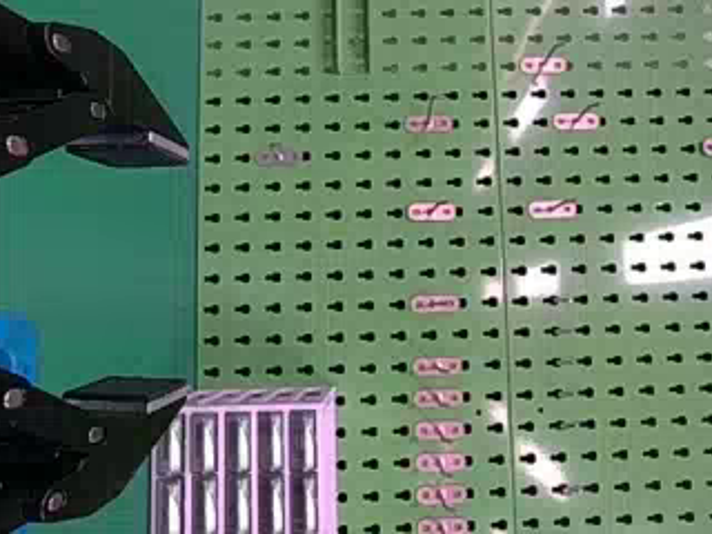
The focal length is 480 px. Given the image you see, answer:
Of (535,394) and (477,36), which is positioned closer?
(535,394)

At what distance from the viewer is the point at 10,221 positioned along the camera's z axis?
82.4 cm

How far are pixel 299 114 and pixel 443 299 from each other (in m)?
0.39

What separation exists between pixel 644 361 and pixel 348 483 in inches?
20.46

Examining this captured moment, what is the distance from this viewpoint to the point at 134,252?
79.0 centimetres

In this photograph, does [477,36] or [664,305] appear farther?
[477,36]

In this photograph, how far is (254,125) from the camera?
81.9 cm

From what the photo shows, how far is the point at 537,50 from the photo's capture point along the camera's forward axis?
2.634ft

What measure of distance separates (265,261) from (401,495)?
43.8 centimetres

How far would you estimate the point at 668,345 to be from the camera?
0.74m

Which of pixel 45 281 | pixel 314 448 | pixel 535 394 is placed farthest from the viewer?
pixel 45 281

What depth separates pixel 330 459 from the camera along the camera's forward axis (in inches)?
27.27

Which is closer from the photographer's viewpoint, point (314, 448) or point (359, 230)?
point (314, 448)

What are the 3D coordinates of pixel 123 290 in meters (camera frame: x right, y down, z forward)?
(-0.367, 0.037, 0.789)

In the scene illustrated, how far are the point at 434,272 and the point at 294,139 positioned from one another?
32.3cm

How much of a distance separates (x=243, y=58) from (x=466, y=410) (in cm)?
69.3

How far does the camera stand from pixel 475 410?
2.469 ft

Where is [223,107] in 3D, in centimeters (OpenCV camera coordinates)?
(-22.0, -26.8, 82.5)

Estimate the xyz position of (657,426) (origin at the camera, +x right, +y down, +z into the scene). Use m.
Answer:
(0.485, 0.256, 0.732)

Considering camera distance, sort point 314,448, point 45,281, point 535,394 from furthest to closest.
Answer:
1. point 45,281
2. point 535,394
3. point 314,448

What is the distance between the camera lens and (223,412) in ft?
2.05

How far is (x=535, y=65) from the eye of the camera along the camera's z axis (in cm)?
80.0

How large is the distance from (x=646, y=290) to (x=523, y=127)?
13.26 inches
